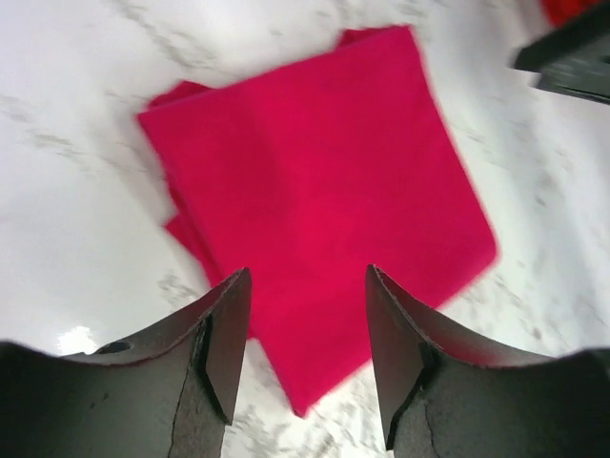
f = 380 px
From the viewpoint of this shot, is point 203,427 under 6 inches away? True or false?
True.
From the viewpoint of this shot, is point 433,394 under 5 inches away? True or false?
True.
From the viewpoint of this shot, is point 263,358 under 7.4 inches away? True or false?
False.
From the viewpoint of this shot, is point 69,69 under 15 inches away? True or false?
True.
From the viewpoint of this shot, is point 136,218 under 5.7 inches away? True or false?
False.
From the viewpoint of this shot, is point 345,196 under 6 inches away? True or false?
False.
